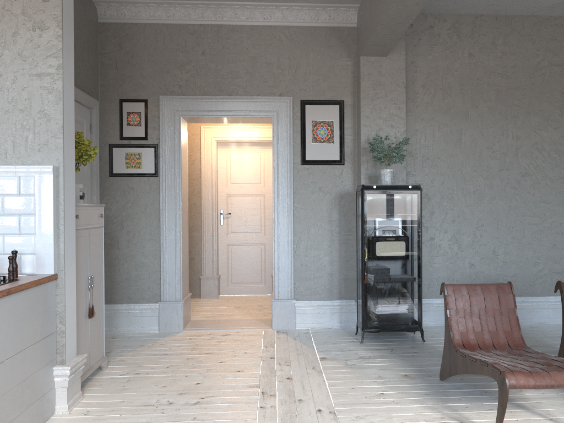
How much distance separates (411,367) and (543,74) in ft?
11.5

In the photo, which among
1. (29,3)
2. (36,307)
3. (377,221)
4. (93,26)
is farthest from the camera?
(93,26)

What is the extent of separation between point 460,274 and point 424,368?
1665 mm

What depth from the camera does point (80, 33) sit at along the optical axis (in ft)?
14.7

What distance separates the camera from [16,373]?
8.31 feet

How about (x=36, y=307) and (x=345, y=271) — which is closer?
(x=36, y=307)

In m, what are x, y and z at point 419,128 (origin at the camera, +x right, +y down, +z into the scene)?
(1.23, -0.88, 5.15)

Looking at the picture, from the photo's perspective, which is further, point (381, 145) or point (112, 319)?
point (112, 319)

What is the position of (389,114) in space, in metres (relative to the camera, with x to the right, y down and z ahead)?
(0.87, -0.98, 4.93)

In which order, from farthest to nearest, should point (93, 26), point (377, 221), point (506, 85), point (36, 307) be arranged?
point (506, 85) > point (93, 26) > point (377, 221) > point (36, 307)

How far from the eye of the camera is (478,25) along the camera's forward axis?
204 inches

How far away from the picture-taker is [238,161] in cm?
699

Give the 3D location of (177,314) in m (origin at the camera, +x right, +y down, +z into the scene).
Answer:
(-1.27, 1.04, 4.96)

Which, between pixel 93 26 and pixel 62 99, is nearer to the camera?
pixel 62 99

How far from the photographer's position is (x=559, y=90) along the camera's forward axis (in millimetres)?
5249

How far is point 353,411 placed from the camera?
299 centimetres

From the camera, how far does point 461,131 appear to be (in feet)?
17.0

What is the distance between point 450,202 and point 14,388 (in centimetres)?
417

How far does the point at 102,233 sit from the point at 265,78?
2.30m

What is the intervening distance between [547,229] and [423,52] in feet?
7.60

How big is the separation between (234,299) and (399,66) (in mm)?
3719

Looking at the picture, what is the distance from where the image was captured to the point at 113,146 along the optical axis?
4944mm

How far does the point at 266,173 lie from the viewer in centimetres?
702
